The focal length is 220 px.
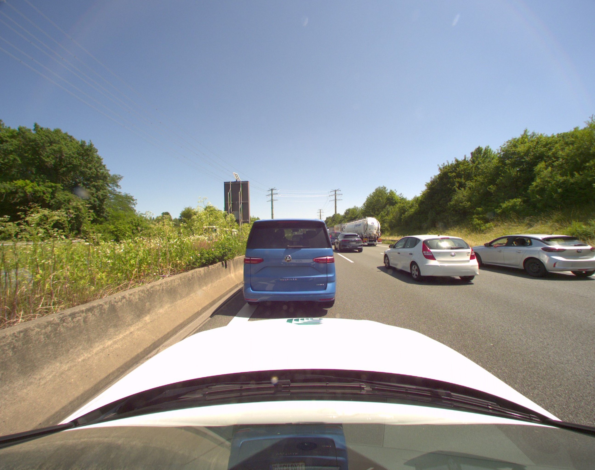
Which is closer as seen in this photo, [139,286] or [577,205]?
[139,286]

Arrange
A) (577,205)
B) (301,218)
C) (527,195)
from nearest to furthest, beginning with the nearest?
(301,218) < (577,205) < (527,195)

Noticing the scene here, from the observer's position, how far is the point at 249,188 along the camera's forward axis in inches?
448

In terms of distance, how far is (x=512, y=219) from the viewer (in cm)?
2209

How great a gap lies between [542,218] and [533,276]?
58.3 feet

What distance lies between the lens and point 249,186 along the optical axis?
11.4m

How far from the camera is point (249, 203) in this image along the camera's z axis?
448 inches

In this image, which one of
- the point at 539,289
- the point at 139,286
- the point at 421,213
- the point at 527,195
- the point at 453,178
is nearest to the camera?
the point at 139,286

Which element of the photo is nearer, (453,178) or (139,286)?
(139,286)

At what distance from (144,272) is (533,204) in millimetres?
32659

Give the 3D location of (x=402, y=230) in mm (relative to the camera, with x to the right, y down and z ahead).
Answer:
(21077, -671, 46577)

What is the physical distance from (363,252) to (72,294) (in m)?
18.4

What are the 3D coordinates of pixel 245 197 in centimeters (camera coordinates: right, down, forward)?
(-284, -178, 1120)

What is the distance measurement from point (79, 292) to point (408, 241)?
8447mm

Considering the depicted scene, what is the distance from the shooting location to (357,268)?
9.78m

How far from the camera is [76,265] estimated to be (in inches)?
114

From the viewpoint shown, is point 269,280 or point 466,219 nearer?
point 269,280

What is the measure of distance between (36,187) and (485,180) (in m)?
60.6

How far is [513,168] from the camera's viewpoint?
24170mm

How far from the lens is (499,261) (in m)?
8.91

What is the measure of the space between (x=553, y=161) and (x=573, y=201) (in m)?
7.43

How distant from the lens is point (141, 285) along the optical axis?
12.2ft

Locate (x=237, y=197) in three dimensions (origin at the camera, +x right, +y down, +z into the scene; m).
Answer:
(-3.23, -1.82, 11.20)
